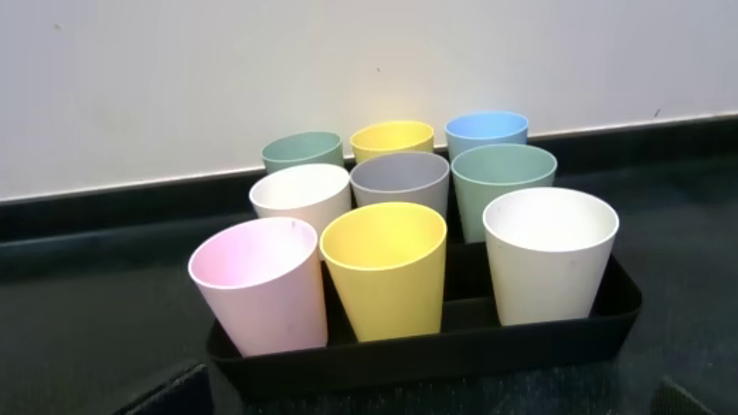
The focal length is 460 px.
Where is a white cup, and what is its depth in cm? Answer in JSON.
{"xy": [550, 255], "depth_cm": 24.2}
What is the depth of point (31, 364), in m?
0.339
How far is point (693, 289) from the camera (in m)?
0.331
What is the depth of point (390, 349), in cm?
26.0
